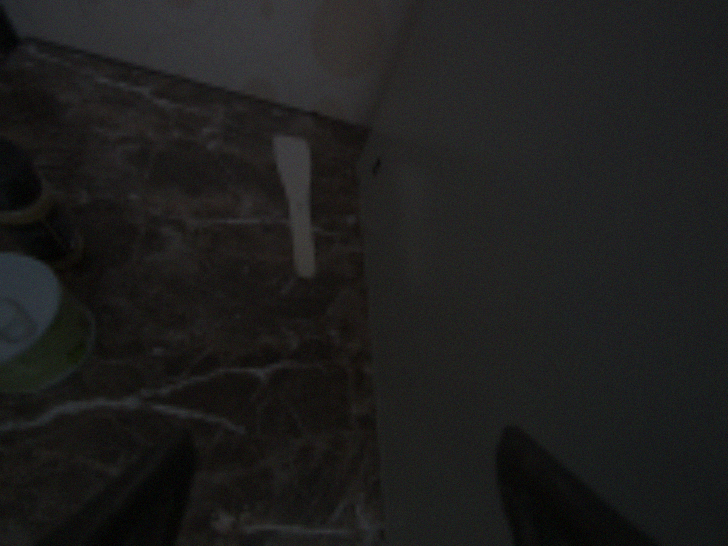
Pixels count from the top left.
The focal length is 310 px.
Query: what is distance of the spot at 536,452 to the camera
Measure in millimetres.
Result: 83 mm
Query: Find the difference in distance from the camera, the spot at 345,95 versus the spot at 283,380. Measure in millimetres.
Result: 218 mm
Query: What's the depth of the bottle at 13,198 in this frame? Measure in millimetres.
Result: 183 mm
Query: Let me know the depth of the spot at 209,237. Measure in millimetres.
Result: 317 mm
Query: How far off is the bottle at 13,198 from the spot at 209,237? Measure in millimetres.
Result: 148 mm
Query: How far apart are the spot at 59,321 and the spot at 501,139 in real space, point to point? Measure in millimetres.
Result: 302 mm
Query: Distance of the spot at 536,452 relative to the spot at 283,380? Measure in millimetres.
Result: 235 mm
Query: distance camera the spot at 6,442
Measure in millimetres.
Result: 194 mm
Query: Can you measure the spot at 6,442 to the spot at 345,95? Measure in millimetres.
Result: 530 mm
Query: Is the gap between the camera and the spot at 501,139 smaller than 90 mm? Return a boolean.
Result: false
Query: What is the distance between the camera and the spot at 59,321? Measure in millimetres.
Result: 192 mm
